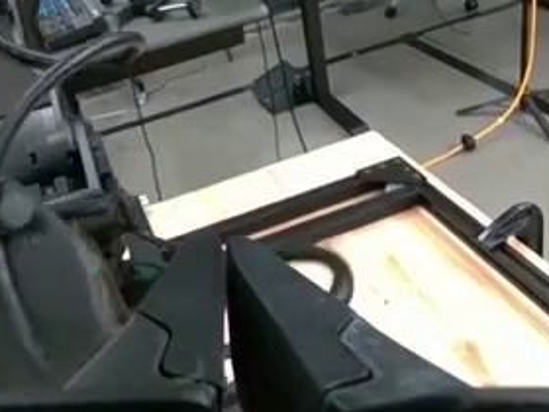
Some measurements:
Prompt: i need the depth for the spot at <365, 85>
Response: 3.00 meters.

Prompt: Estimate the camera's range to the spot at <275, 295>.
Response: 0.08 meters.

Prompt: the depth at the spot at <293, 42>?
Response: 3.41 meters.

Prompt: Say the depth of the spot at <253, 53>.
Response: 3.48 meters.

